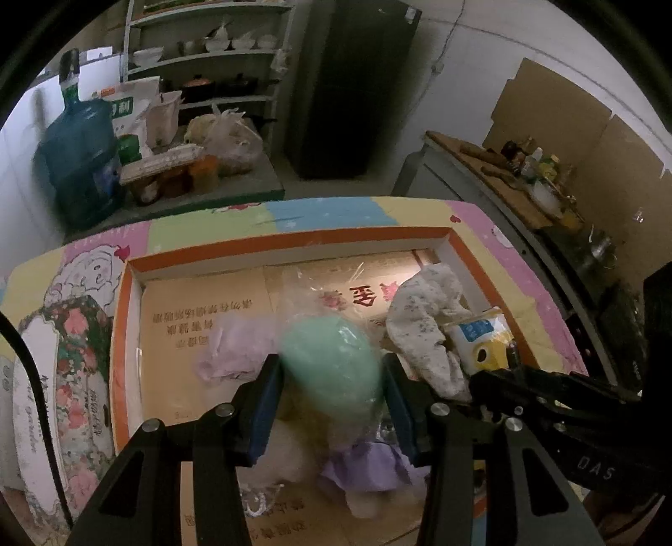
Measure how far the surface at <361, 93> and the crumpled pale lilac cloth at <231, 352> are from each other. A rough figure will do.
177 cm.
how far away is the cream plush toy at <290, 454> from the camera in this shot
A rough figure will do.
10 cm.
How far would I have to move to get from the cream plush toy at <290, 454> to the surface at <190, 428> in a straight line? A rough figure will do.
5 cm.
